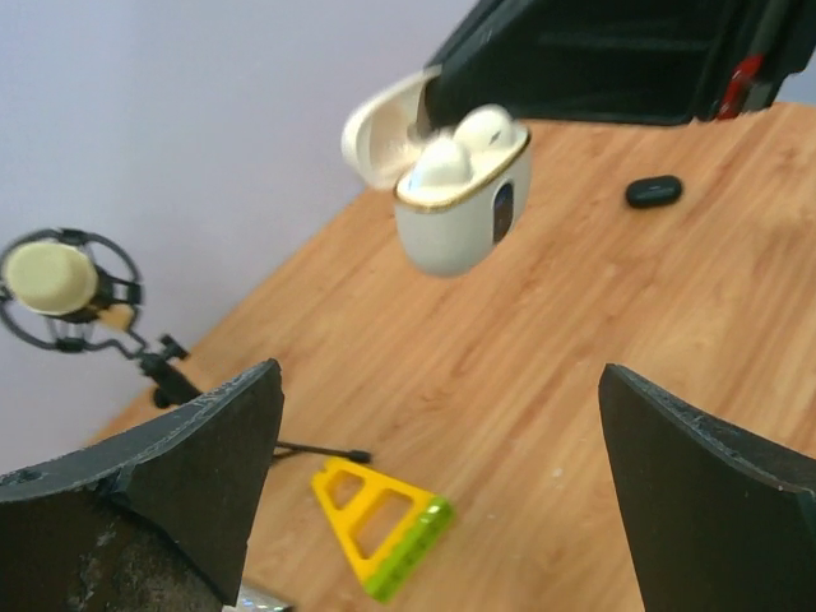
**Question:** Is the charging case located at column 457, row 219 left or right of the gripper, and by how much? Tell me briefly.
**Answer:** Looks like 0.4 cm right.

**Question:** How far to the side of the end effector does the white earbud located at column 486, row 128 lie? Tell me briefly.
**Answer:** Something like 1.2 cm right.

**Question:** Can you confirm the jaws are lined up with the lid located at column 381, row 143 to within 3 cm?
**Answer:** nope

**Question:** What's the distance to the charging case from the camera position? Tell me briefly.
**Answer:** Looks like 14.1 cm.

